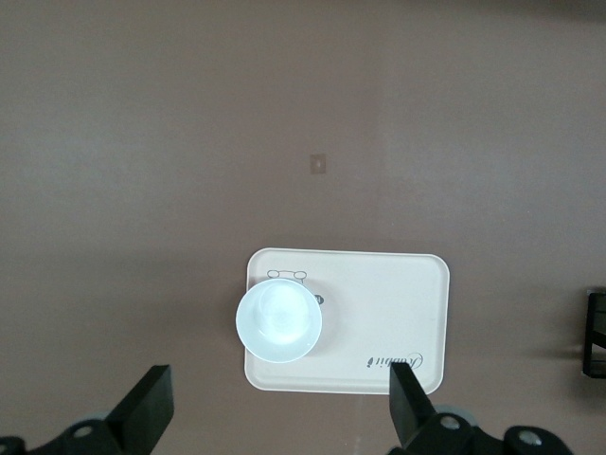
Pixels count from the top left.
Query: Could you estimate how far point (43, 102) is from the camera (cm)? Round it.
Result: The depth is 55 centimetres.
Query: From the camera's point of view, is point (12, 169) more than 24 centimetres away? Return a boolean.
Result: true
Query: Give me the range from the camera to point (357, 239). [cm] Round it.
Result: Estimated at 56 centimetres.
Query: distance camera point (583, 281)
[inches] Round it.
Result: Its depth is about 22 inches.
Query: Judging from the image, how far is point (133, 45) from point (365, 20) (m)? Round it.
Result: Roughly 0.35 metres.
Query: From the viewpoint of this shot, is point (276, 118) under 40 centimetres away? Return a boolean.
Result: false
